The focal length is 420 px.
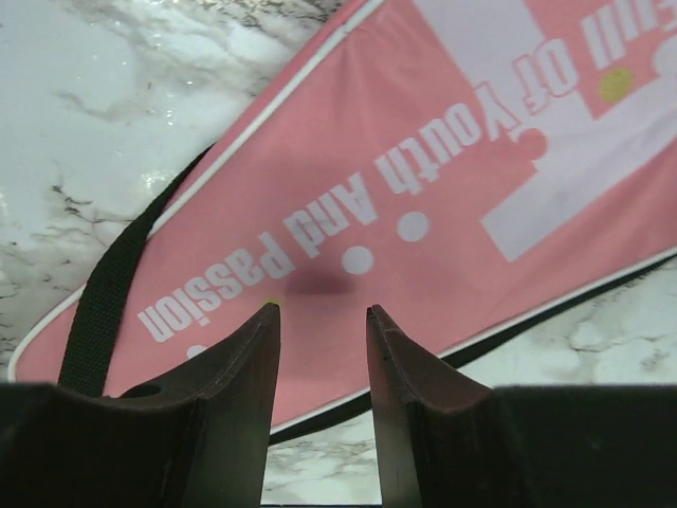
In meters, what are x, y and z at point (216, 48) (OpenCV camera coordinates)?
(-0.046, -0.077, 0.151)

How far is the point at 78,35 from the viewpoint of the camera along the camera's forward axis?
0.479 ft

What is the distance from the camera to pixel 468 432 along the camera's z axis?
41 millimetres

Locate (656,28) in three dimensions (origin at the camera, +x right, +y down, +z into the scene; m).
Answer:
(0.106, -0.078, 0.139)

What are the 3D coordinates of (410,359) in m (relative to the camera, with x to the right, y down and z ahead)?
(0.016, 0.022, 0.092)

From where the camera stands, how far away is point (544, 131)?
0.15m

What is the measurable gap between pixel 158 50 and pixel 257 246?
80mm

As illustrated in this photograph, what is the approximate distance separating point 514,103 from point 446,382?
0.367 feet

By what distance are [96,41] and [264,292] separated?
11.0 cm

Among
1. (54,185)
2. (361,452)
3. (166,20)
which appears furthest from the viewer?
(361,452)

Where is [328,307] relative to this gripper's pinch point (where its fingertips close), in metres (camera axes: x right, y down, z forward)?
(0.001, 0.001, 0.022)

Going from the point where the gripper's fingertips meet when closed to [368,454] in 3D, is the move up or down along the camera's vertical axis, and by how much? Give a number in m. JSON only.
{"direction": "down", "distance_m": 0.107}

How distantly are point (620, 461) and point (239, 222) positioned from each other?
0.470 feet

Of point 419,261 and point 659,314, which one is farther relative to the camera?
point 659,314

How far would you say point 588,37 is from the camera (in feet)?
0.46

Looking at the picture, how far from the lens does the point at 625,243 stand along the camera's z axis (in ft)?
0.56

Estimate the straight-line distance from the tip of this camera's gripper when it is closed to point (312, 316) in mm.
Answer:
25

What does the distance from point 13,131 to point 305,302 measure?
0.432 ft

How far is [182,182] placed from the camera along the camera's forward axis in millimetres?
161

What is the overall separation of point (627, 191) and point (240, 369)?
0.16m

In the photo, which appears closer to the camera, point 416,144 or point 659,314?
point 416,144

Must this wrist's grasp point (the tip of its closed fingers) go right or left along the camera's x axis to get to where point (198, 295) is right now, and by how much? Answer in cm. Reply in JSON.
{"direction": "left", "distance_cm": 5.1}

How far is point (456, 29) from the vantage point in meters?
0.14

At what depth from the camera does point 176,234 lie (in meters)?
0.16

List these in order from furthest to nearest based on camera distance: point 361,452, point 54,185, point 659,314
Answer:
point 361,452, point 659,314, point 54,185

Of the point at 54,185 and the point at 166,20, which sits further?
the point at 54,185

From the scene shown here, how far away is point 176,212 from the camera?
6.26 inches
